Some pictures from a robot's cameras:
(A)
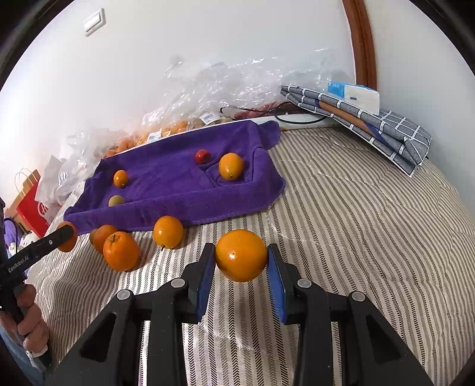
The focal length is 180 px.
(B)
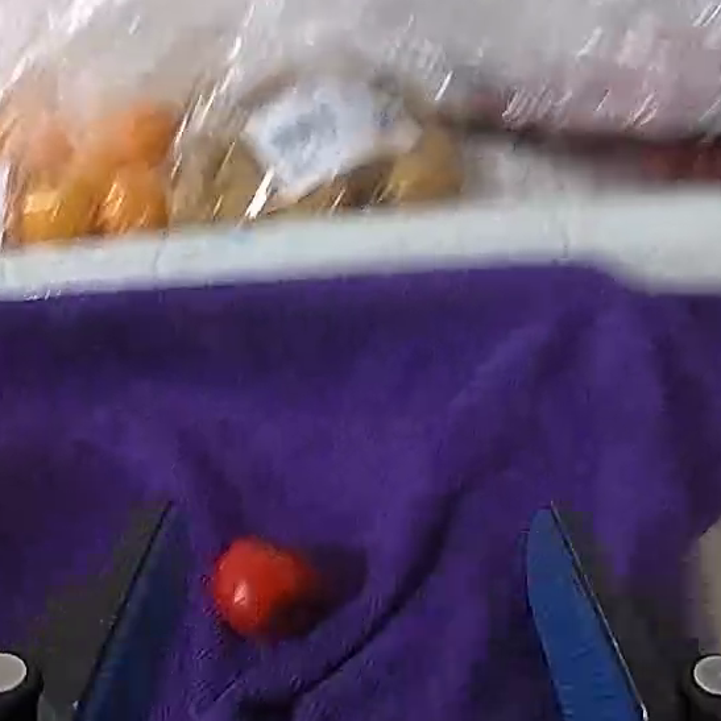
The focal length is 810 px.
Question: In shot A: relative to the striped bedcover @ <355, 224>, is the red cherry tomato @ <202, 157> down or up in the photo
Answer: up

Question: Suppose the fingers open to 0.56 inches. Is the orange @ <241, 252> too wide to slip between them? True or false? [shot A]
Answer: true

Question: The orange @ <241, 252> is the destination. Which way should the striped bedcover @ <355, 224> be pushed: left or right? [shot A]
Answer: left

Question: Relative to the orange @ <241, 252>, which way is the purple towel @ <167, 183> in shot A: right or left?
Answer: left

